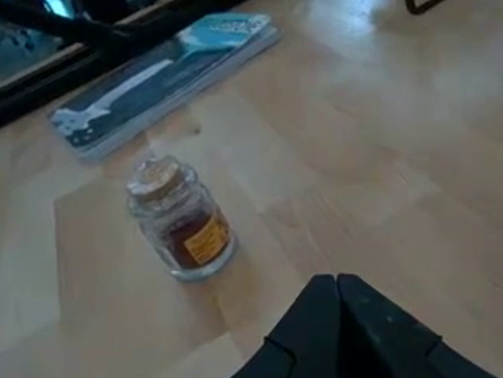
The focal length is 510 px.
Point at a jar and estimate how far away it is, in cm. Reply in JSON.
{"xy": [173, 205], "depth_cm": 25.1}
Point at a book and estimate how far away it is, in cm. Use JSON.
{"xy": [154, 84], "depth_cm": 48.0}
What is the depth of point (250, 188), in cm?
32.3
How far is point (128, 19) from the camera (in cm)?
65.0
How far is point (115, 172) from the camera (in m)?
0.402
